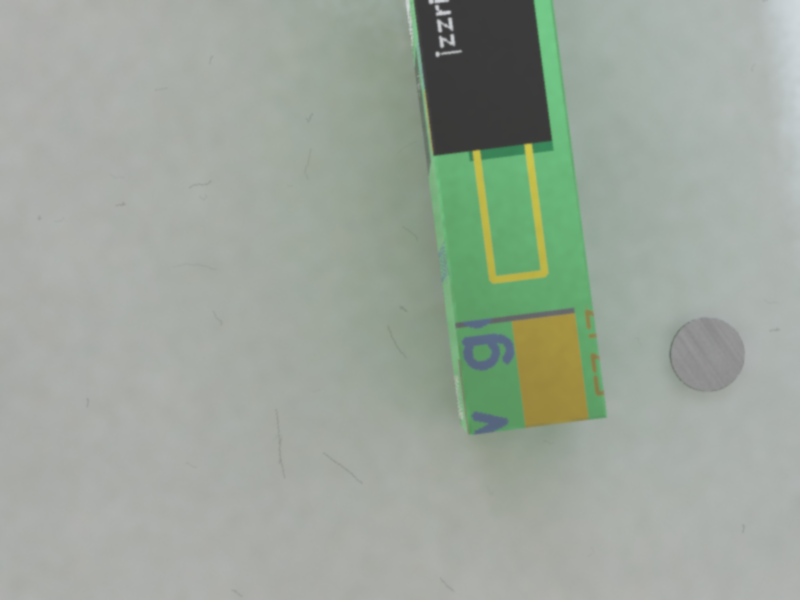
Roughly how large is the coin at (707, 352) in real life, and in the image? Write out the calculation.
True size: about 2.2 cm
Endpoints: (707, 317), (707, 391)
Apparent size = 391 - 317 = 74 px
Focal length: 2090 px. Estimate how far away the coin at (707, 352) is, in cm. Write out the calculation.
Depth = focal length * true size / apparent size = 2090 * 2.2 / 74 = 62.1 cm
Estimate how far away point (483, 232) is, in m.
0.552
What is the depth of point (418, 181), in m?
0.636
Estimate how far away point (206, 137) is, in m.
0.636
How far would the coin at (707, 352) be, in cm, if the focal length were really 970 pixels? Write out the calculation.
Depth = focal length * true size / apparent size = 970 * 2.2 / 74 = 28.8 cm
